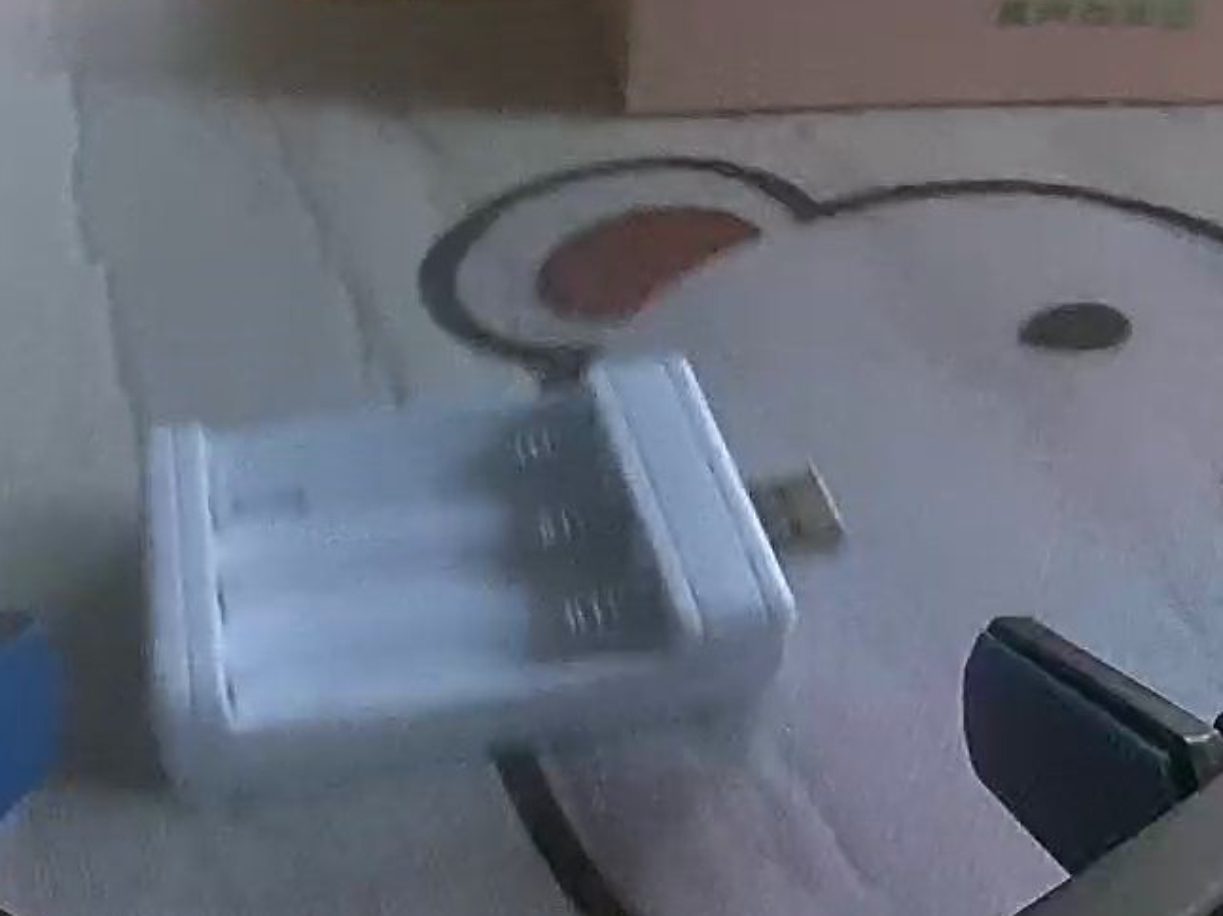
1. How long is the battery charger from one end to the other in m?
0.075m
